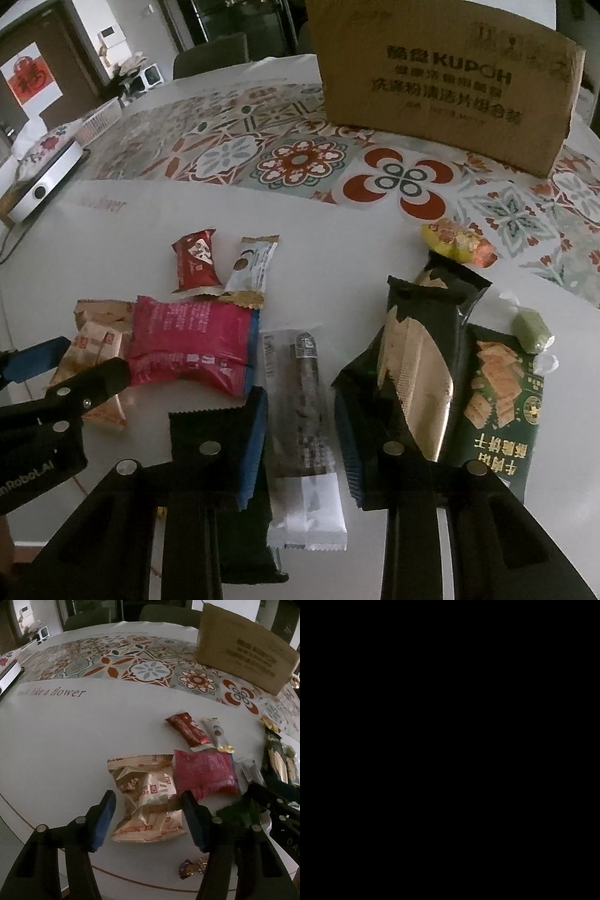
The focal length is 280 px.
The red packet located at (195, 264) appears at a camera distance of 16.3 cm.
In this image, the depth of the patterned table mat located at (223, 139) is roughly 29.1 cm.
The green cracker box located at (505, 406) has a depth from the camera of 9.4 cm.
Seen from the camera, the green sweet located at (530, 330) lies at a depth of 10.7 cm.
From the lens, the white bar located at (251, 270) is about 15.9 cm away.
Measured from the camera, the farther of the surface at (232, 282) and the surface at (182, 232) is the surface at (182, 232).
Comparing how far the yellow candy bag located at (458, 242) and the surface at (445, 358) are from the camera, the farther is the yellow candy bag located at (458, 242).
